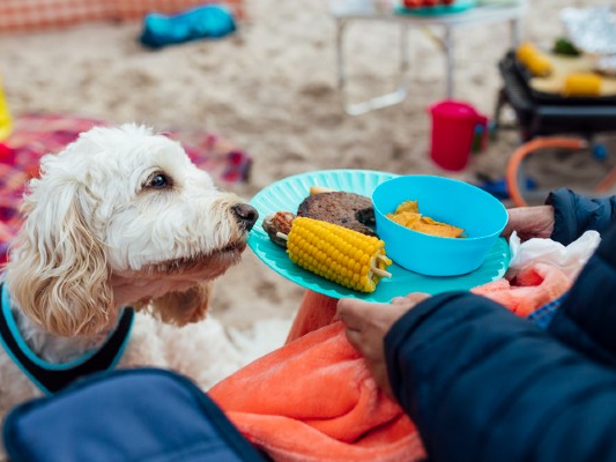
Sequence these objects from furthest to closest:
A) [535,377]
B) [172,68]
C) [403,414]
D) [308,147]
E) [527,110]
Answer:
[172,68] > [308,147] > [527,110] > [403,414] > [535,377]

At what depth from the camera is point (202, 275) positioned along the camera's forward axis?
135cm

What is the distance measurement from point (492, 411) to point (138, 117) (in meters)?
3.19

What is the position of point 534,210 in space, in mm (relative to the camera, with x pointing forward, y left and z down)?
(1269, -458, -41)

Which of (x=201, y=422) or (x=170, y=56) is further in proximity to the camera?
(x=170, y=56)

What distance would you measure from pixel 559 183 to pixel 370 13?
4.24 ft

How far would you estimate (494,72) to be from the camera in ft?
13.4

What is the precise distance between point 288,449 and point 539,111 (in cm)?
211

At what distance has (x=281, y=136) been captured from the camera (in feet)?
11.1

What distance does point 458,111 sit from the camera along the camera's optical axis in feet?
9.70

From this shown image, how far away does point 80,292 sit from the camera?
4.06ft

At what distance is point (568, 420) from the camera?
649 millimetres

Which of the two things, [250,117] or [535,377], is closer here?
[535,377]

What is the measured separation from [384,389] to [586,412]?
299 mm

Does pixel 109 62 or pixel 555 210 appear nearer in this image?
pixel 555 210

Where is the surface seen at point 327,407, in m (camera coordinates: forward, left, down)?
(0.93, -0.03, 0.26)

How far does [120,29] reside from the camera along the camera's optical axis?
484 cm

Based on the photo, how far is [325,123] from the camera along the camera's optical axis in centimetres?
356

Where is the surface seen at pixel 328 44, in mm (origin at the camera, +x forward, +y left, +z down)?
(4571, -152, -1369)

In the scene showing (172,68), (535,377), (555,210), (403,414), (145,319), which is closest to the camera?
(535,377)

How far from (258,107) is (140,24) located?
6.10 ft

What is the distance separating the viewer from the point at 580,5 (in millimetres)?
4969

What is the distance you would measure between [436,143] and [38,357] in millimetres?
2153
